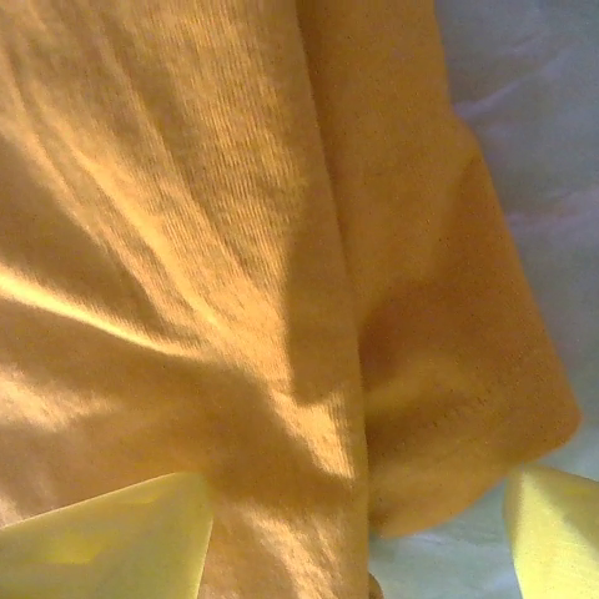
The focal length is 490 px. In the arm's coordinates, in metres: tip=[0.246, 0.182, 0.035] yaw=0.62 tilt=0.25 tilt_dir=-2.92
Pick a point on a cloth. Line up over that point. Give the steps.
Cloth: pixel (232, 265)
Spot straight below the gripper: (362, 472)
Gap right in the image ≈ -0.022 m
Gap up in the image ≈ 0.043 m
Image right, in the arm's axes = (cos(yaw), sin(yaw)) = (cos(0.62), sin(0.62)) = (0.814, 0.581)
Image up, in the arm's axes = (-sin(yaw), cos(yaw)) = (-0.581, 0.814)
Move = gap right · image right + gap up · image up = -0.022 · (0.814, 0.581) + 0.043 · (-0.581, 0.814) = (-0.043, 0.022) m
New position = tip + move = (0.246, 0.182) + (-0.043, 0.022) = (0.203, 0.204) m
Length of the move = √((-0.043)² + 0.022²) = 0.048 m
Lined up before moving (within 0.02 m)? 0.048 ≥ 0.02, so no
